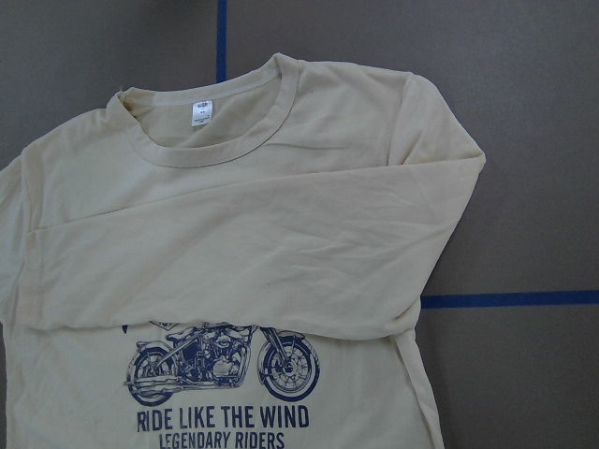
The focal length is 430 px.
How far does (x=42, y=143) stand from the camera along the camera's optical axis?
0.449 metres

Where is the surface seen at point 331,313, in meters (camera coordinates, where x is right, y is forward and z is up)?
(0.025, 0.344, -0.072)

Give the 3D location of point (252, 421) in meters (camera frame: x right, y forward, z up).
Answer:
(-0.039, 0.351, -0.161)

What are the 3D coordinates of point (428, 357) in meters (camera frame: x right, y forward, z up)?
(0.098, 0.333, -0.104)

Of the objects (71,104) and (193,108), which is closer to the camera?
(193,108)

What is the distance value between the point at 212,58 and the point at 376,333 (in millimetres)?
303

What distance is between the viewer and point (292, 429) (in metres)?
0.342

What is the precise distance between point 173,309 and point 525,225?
30.0 cm

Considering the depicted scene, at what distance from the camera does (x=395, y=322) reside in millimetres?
323

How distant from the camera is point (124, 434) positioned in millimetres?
375

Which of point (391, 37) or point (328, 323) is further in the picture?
point (391, 37)

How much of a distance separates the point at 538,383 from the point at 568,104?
0.712 feet

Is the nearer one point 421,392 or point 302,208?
point 421,392

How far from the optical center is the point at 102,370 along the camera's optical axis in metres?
0.389

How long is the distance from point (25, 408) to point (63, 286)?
0.383 feet

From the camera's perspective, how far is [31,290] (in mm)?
425

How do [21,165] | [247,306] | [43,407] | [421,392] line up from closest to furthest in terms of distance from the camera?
[421,392] → [247,306] → [43,407] → [21,165]

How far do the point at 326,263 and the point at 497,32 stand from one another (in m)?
0.245

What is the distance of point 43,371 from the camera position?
0.406m

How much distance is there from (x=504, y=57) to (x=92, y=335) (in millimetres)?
438

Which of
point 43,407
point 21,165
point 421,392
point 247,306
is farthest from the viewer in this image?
point 21,165

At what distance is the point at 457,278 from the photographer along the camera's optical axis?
339mm

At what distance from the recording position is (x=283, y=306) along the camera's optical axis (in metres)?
0.359
